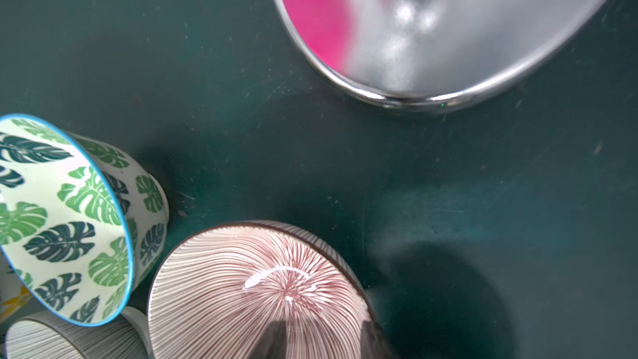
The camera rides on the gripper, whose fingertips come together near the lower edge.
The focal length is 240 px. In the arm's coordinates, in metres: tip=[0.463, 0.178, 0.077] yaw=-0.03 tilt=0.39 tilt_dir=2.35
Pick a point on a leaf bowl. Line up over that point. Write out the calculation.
Leaf bowl: pixel (76, 205)
Spot straight below the gripper: (334, 288)
Error right in the image ≈ -0.206 m
Error up in the image ≈ 0.029 m
Image right, in the arm's axes = (cos(yaw), sin(yaw)) = (cos(-0.03), sin(-0.03)) = (1.000, -0.030)
Image up, in the arm's axes = (-sin(yaw), cos(yaw)) = (0.030, 1.000)
Move = error right × image right + error up × image up = -0.206 × (1.000, -0.030) + 0.029 × (0.030, 1.000) = (-0.205, 0.035) m
Goal = tip + move = (0.463, 0.178) + (-0.205, 0.035) = (0.258, 0.213) m
Distance to move = √((-0.205)² + 0.035²) = 0.208 m
Lined up before moving (within 0.02 m)? 0.208 ≥ 0.02, so no
